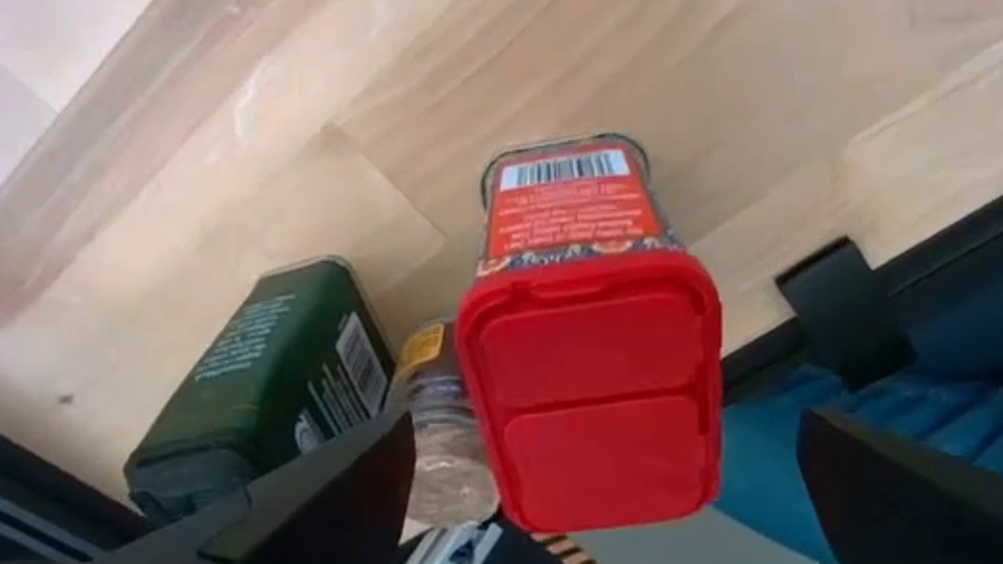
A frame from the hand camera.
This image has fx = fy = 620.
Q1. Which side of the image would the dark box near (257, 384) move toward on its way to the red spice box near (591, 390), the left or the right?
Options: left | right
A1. right

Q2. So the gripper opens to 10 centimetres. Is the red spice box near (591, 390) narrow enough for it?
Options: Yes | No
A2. Yes

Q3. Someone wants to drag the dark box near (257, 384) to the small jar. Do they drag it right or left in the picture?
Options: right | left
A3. right

